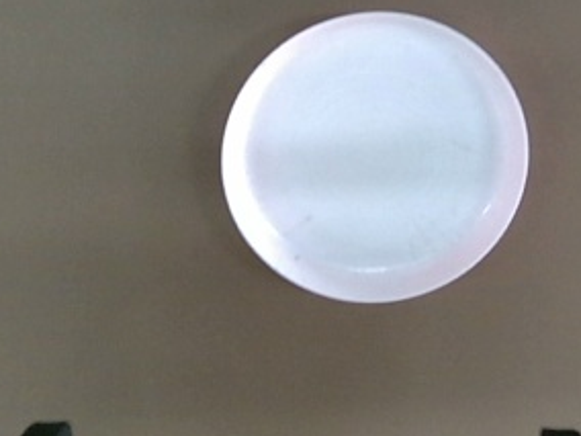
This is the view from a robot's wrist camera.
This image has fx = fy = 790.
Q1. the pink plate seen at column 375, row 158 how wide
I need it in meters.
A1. 0.185 m

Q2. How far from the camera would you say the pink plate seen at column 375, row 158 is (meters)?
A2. 0.490 m

